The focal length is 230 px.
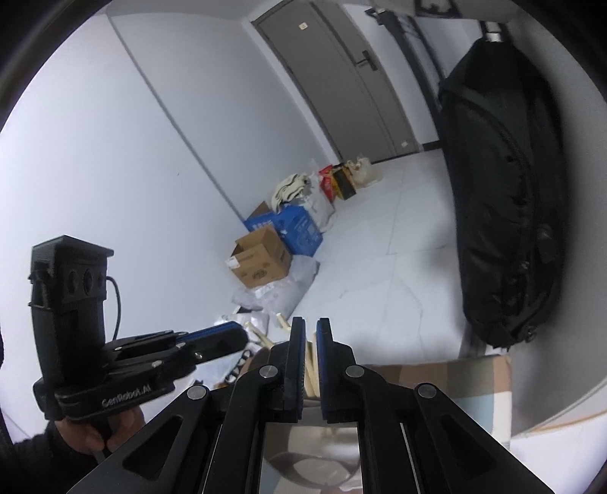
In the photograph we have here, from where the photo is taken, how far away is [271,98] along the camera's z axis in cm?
165.9

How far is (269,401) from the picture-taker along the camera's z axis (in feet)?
0.228

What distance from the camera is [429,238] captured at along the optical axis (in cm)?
103.5

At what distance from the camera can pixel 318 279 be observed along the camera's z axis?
122.8 centimetres

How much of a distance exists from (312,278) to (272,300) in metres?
0.263

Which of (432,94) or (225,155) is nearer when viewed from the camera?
(432,94)

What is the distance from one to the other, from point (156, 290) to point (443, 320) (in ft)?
3.882

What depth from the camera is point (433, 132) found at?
169.6cm

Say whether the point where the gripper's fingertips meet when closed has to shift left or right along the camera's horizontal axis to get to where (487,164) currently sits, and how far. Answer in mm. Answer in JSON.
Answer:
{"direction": "right", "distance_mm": 156}

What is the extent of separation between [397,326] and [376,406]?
2.673 feet

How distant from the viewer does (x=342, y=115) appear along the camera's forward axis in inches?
77.12

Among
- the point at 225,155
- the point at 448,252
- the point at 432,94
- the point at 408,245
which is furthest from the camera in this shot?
the point at 225,155

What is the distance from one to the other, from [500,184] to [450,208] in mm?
1162

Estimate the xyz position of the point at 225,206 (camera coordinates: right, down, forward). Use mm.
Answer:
(-485, -326, 1255)

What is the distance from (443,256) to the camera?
907 mm

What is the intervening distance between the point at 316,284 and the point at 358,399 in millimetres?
1143

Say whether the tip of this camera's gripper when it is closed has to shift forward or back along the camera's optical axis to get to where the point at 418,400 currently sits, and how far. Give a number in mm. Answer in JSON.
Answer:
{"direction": "back", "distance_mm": 69}

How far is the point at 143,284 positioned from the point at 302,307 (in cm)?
77.0

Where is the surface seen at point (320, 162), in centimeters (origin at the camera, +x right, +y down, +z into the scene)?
(10.4, -99.8, 216.4)

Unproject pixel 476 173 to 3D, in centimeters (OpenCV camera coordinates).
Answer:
(16.1, -8.7, 17.0)

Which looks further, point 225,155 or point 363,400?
point 225,155

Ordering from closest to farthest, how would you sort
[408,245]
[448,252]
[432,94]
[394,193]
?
1. [432,94]
2. [448,252]
3. [408,245]
4. [394,193]

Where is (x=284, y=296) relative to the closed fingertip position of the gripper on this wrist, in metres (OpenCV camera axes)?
(-0.123, 0.121, 0.973)

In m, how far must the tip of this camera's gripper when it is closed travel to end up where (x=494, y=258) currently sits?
0.216

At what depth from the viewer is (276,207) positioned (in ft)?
4.639

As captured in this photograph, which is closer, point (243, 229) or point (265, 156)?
point (243, 229)

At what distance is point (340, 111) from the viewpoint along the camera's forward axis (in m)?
1.925
